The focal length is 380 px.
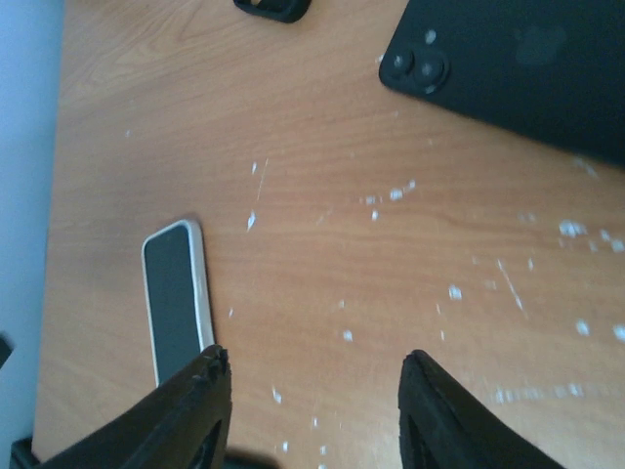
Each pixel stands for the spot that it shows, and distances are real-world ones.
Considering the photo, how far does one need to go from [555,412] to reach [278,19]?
0.902 feet

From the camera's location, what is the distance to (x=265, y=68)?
27.5 centimetres

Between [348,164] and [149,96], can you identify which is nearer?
[348,164]

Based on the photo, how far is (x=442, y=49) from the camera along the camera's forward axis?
7.37 inches

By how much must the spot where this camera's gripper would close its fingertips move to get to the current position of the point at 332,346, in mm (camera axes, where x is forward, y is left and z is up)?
(132, -11, -35)

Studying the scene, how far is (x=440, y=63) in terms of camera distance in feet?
0.614

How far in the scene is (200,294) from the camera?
0.292 m

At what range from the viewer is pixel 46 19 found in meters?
0.594

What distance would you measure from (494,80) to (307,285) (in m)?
0.151

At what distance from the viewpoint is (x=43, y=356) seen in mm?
522

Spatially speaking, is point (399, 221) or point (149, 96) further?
point (149, 96)

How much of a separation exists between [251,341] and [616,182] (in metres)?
0.225

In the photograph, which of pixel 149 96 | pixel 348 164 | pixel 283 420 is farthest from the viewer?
pixel 149 96

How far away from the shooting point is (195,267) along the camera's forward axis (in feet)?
0.970

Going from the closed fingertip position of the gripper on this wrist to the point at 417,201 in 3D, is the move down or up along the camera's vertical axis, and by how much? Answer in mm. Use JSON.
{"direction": "up", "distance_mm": 49}

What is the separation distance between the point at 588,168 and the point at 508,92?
4.6 cm

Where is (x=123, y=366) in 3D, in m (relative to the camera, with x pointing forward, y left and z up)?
(0.382, 0.190, -0.135)

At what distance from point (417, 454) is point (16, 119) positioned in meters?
0.708

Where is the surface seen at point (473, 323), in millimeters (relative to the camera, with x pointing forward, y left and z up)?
(179, -76, -43)

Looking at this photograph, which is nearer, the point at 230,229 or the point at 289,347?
the point at 289,347

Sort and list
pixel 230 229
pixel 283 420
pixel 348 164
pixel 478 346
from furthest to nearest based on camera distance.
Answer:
pixel 230 229 > pixel 283 420 > pixel 348 164 > pixel 478 346

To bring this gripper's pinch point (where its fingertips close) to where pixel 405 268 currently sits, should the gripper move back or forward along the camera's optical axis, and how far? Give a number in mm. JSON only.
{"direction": "forward", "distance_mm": 106}

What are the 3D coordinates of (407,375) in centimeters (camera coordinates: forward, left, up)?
(9.0, -2.3, -3.4)

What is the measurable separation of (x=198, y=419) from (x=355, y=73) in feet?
0.682

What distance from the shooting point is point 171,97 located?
1.155ft

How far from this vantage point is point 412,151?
0.202m

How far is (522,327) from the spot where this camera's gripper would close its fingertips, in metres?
0.115
